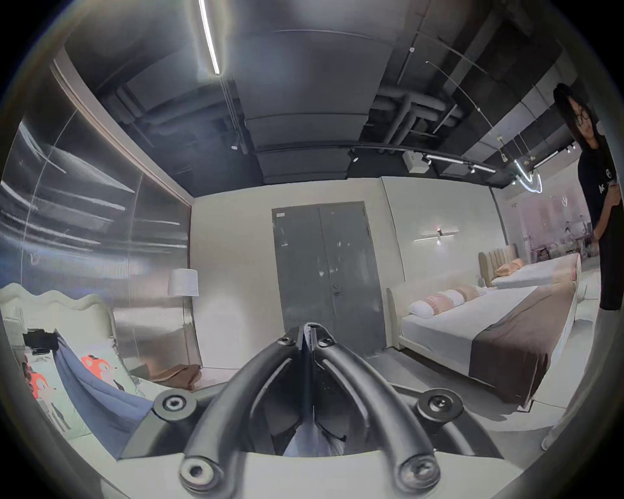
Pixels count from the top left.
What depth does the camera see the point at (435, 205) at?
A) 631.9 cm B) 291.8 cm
B
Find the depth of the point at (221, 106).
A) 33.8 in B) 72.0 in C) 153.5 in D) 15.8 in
B
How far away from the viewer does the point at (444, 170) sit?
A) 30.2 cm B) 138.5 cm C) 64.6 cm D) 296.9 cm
D
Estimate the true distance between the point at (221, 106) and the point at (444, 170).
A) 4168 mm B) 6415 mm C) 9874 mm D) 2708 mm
A
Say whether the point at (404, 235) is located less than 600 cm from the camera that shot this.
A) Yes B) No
A
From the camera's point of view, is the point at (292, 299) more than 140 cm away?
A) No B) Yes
B
